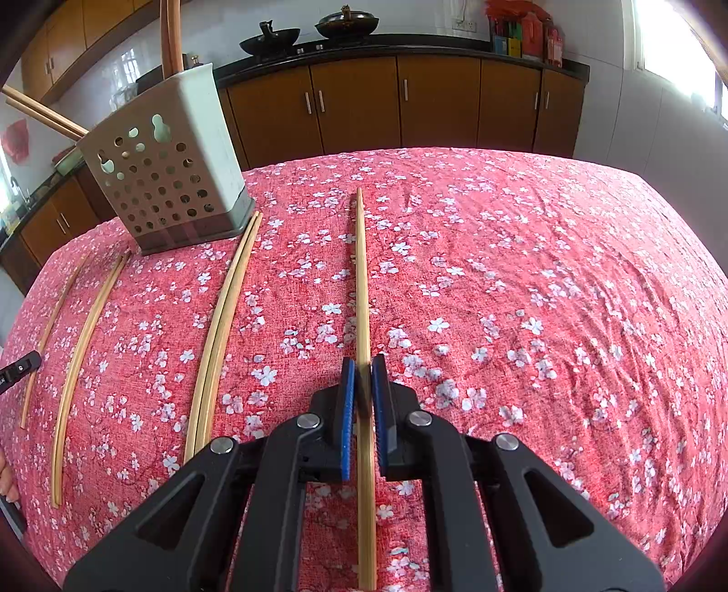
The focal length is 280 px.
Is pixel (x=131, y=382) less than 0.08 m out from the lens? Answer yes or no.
No.

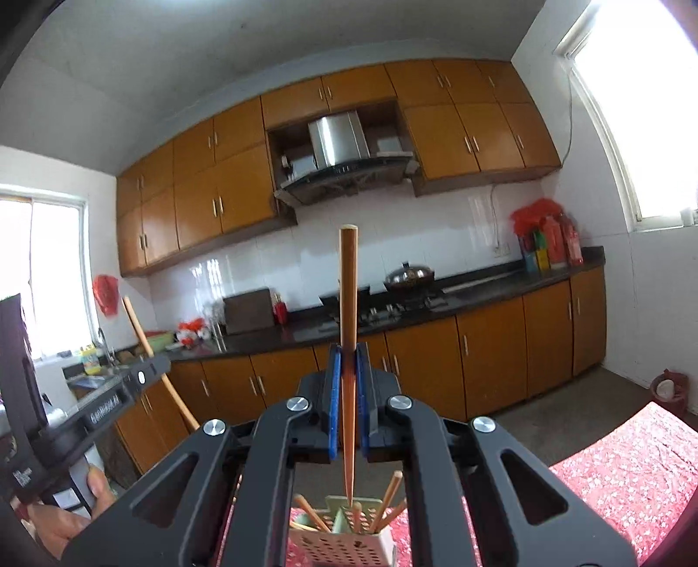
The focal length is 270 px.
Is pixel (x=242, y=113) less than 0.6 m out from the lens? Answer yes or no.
No.

